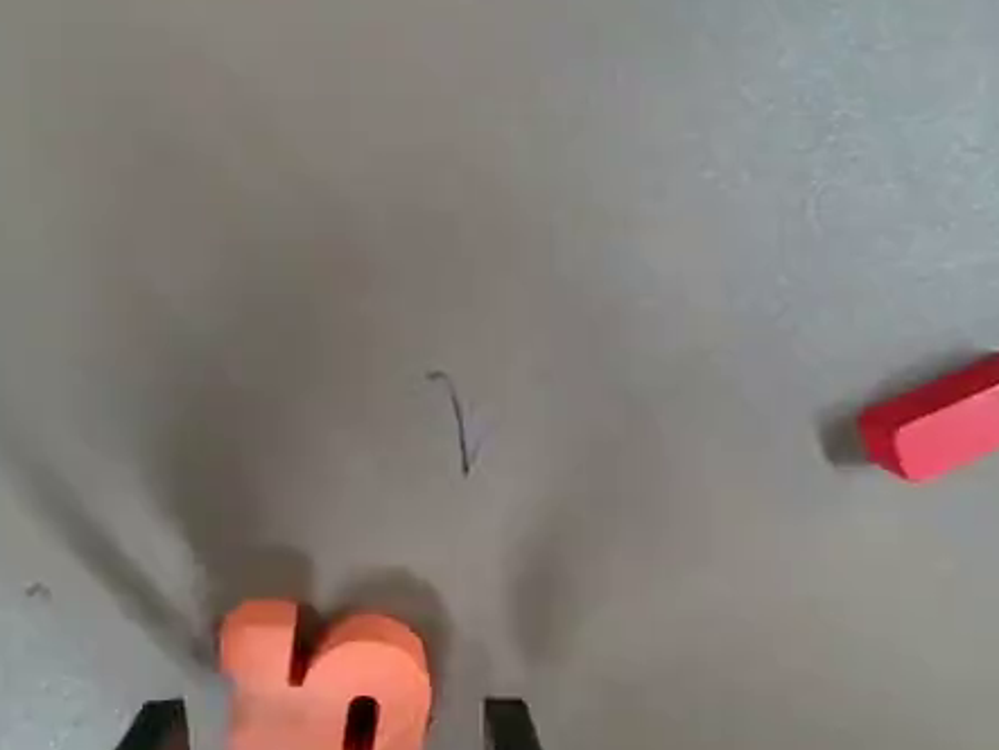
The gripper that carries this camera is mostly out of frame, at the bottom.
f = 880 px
Q: what correction lines the end effector up with the red block near 925,432? horizontal and vertical
[cm] Digits only. Use signs: + is right and down.
A: (10.4, -5.3)
Q: Robot, how far forward along the gripper's pointing direction is the red block near 925,432 from your fingertips? [cm] Digits only.
A: 0.6
